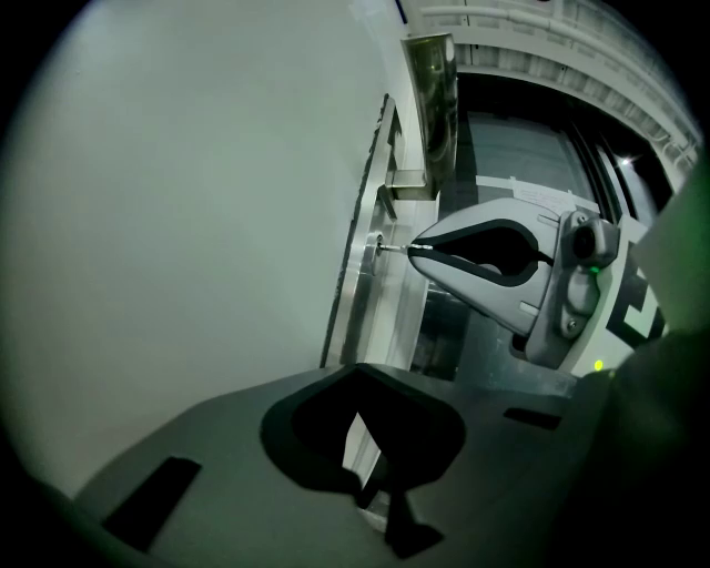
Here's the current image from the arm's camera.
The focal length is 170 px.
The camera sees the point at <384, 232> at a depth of 0.159 metres.
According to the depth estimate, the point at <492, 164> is 0.510 metres from the camera.
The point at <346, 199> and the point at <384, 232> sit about 0.056 metres from each other.
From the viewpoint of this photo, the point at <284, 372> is 0.092 metres away.
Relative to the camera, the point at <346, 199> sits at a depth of 0.117 metres.
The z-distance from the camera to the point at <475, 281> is 0.103 metres.
